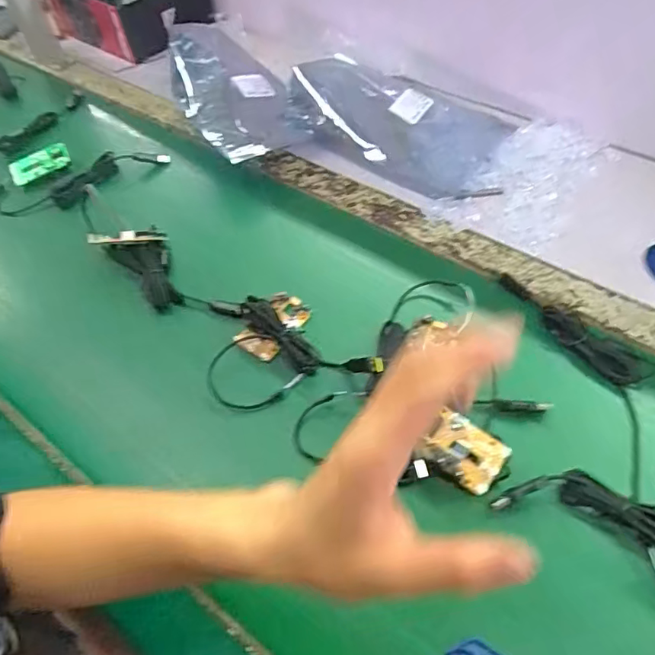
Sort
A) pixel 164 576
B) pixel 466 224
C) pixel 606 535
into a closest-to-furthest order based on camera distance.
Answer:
pixel 164 576 < pixel 606 535 < pixel 466 224

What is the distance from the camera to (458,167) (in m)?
0.662

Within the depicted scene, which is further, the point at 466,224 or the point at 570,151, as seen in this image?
the point at 570,151

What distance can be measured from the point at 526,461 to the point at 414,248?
265 mm

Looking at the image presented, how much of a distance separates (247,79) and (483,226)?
1.312 ft

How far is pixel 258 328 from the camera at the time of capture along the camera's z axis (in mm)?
538

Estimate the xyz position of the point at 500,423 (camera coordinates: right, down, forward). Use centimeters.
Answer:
(15.4, 8.6, 47.3)

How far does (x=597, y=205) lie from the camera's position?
632 millimetres

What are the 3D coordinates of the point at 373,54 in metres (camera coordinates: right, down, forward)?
(0.118, -0.700, 1.367)

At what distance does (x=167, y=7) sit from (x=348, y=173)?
1.862ft

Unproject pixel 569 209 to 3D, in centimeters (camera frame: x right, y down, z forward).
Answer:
(28.5, -13.9, 62.7)

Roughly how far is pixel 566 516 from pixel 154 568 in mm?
308

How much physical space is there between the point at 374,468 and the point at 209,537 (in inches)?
4.60

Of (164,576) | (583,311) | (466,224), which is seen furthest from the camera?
(466,224)

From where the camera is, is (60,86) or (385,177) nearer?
(385,177)

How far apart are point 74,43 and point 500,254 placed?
0.983 m

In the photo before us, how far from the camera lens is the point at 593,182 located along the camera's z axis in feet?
2.159

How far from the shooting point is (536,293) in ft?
1.832

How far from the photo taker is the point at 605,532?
1.344 ft

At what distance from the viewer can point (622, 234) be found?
0.600 meters

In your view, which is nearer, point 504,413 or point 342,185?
point 504,413

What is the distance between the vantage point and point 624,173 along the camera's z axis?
0.670m

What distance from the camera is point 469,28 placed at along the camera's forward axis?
4.207 ft
